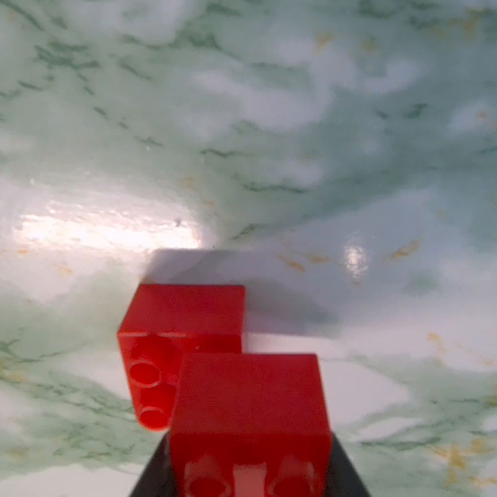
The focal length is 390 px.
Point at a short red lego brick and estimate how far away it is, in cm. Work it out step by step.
Location: (251, 424)
Opposite edges: (169, 446), (329, 448)
Span in the image = √((329 - 169)² + (448 - 446)²) = 160 px
Actual span ≈ 3.0 cm
Depth = focal length · actual span / span in the image = 390 · 3.0 / 160 = 7.3 cm
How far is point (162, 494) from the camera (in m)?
0.073
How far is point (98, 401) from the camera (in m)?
0.134
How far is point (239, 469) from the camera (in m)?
0.075
